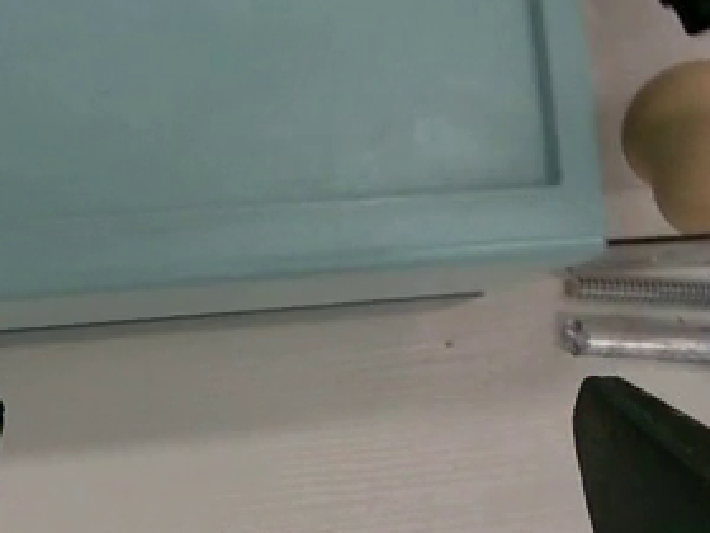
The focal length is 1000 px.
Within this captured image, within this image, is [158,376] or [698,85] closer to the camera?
[698,85]

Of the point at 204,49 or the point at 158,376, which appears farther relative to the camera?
the point at 158,376

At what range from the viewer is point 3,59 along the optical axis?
19.8cm

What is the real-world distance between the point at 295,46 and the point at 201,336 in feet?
0.549

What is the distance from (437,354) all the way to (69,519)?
0.143 meters

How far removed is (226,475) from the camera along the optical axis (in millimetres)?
350

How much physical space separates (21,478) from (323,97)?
201 mm

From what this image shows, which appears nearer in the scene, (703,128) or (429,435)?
(703,128)

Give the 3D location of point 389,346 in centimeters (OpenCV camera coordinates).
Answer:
(1.2, 3.0, 36.6)

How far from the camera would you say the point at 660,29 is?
40.2 centimetres

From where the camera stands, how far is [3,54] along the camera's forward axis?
0.198m

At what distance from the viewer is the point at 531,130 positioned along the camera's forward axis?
0.214 metres

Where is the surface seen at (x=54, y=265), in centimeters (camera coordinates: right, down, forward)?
(-5.9, 0.0, 19.3)

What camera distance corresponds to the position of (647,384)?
15.01 inches

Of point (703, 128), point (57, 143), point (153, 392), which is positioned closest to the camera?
point (57, 143)

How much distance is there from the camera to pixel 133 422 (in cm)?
34.7

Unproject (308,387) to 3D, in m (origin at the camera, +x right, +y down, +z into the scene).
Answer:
(-0.017, 0.044, 0.359)

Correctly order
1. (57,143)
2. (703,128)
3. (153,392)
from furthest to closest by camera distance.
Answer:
(153,392) → (703,128) → (57,143)

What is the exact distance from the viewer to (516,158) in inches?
8.37

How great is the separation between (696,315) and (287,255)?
0.238m

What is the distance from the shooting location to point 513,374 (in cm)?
37.2

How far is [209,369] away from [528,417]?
120 mm

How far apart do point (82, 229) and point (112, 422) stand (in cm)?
16.6
